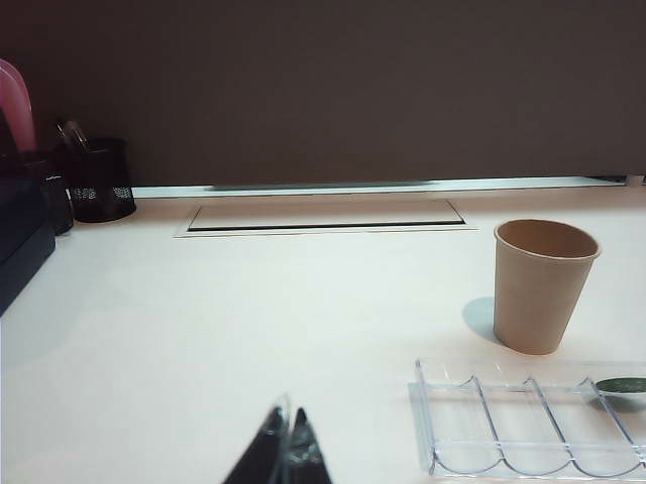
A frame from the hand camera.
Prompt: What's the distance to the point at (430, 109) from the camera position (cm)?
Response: 66.7 centimetres

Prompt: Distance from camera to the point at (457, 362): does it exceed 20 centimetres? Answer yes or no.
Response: yes

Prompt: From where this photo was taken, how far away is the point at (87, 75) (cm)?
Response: 62.2 centimetres

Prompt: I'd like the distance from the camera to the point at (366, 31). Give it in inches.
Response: 24.2 inches

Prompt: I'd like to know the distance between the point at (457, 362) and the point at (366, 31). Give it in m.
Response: 0.457 metres

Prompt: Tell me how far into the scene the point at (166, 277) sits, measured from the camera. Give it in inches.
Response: 19.4 inches

